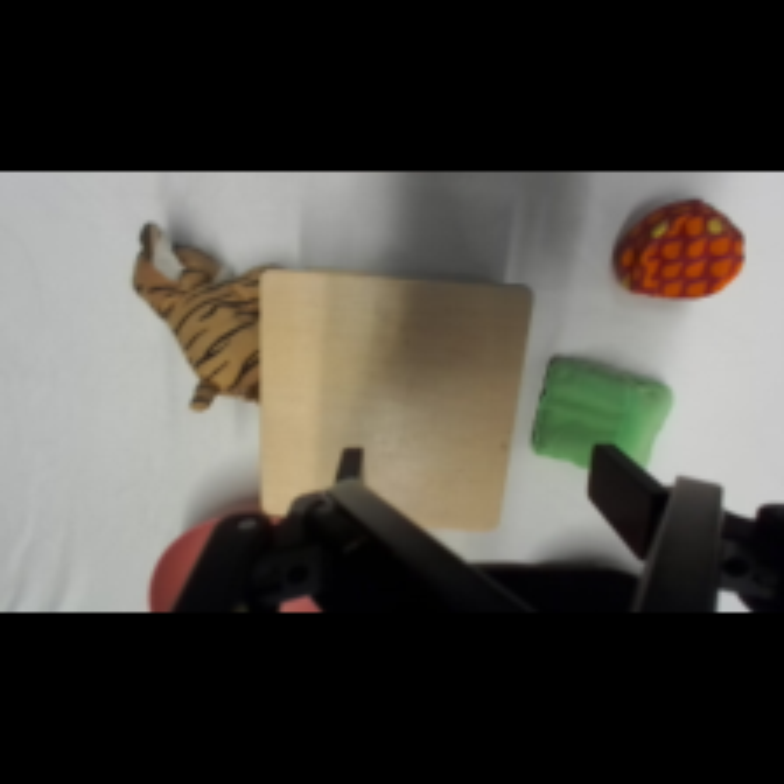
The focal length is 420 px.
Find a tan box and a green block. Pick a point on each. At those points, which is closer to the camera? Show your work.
Tan box: pixel (393, 397), depth ≈ 25.0 cm
Green block: pixel (600, 411), depth ≈ 31.7 cm
Comparison: 25.0 < 31.7
Answer: tan box
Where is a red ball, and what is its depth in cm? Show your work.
Location: (680, 250)
Opposite edges: (679, 201), (679, 299)
Span in the image = 299 - 201 = 98 px
Physical span ≈ 6.4 cm
Depth = focal length × physical span / span in the image = 420 × 6.4 / 98 = 27.4 cm
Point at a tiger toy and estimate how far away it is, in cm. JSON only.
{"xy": [197, 320], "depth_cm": 27.9}
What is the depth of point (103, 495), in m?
0.39
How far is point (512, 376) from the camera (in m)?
0.24
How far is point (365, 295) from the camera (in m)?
0.24
